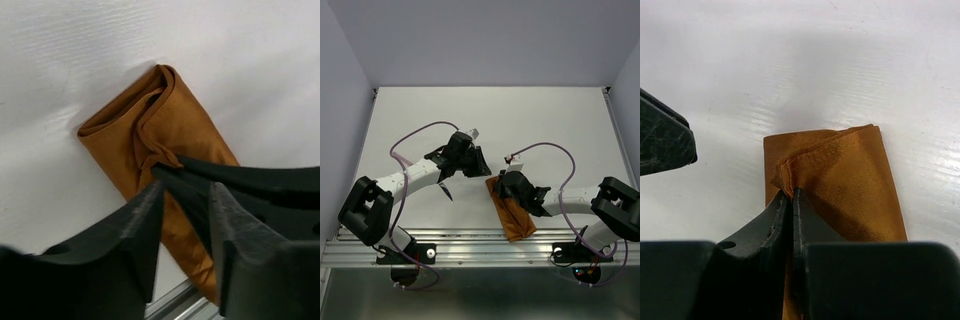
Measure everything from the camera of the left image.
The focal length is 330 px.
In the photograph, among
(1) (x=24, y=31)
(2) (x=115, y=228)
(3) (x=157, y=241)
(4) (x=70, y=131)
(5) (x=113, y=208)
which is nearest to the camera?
(2) (x=115, y=228)

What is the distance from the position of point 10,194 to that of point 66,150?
0.040 m

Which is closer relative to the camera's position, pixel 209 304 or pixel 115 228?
pixel 115 228

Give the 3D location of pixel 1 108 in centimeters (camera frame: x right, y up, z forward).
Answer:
(-8.4, 2.7, 18.3)

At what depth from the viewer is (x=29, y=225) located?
21.4 cm

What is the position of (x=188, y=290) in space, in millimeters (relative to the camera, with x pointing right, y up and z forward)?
(29, -131, 330)

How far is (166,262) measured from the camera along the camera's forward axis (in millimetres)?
297

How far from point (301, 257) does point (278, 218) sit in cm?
13.7

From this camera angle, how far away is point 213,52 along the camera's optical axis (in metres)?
0.245

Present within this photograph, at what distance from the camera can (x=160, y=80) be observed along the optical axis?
0.222 meters

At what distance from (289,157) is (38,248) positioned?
26.4 cm

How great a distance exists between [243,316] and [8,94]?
0.551 ft

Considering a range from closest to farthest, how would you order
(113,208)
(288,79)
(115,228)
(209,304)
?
(115,228), (113,208), (288,79), (209,304)

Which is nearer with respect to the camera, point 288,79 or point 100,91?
point 100,91

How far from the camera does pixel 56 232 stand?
0.742 feet

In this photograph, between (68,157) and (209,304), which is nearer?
(68,157)

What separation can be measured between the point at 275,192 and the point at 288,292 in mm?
147

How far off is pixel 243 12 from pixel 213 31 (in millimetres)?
34

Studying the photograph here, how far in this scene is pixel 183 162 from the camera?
8.07 inches

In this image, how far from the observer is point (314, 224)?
14.4 centimetres

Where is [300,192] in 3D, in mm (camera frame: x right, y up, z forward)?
(73, -17, 162)

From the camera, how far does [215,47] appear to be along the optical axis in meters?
0.244

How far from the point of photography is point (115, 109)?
215mm
